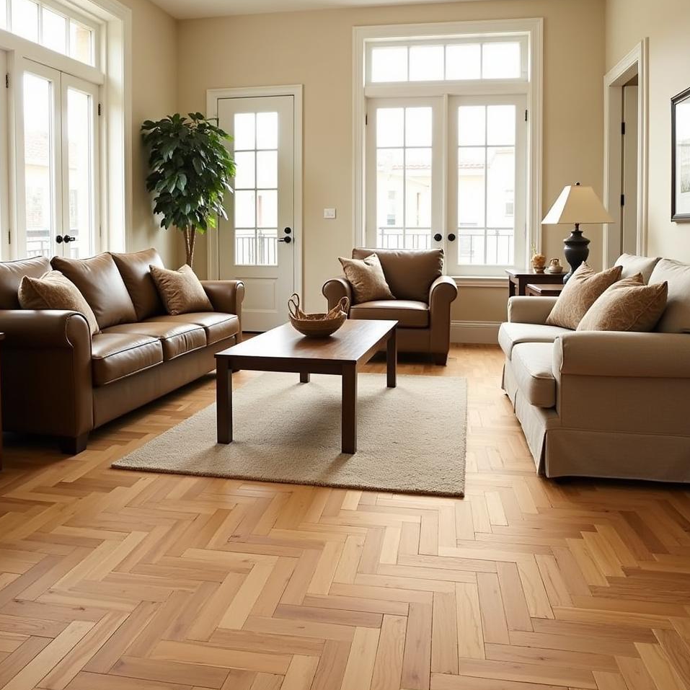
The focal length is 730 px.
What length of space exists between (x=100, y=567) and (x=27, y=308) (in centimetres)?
183

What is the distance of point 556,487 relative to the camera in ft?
9.61

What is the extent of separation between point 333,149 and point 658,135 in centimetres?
303

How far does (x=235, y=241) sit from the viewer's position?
7.23 m

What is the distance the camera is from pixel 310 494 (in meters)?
2.83

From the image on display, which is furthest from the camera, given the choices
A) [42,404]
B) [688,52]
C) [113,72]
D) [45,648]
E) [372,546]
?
[113,72]

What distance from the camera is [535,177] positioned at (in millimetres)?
6554

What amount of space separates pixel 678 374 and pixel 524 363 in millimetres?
687

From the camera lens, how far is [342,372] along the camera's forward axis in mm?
3309

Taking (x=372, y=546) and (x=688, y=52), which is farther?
(x=688, y=52)

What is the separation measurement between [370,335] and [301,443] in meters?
0.90

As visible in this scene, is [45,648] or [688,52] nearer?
[45,648]

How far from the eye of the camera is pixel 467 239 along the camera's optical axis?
6.86 metres

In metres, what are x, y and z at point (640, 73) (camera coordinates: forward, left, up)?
(5.16, -2.08, 1.91)

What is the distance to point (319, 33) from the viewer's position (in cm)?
678

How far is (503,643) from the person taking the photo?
177 cm

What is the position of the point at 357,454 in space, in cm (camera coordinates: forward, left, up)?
(330, -6, -50)

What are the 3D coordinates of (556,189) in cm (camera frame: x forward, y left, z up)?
(656, -190, 139)

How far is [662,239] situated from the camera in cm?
480

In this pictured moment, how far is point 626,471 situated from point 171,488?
1822mm

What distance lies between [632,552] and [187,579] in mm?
1373

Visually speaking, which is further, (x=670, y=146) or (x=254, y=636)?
(x=670, y=146)

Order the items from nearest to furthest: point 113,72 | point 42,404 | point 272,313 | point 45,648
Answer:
1. point 45,648
2. point 42,404
3. point 113,72
4. point 272,313
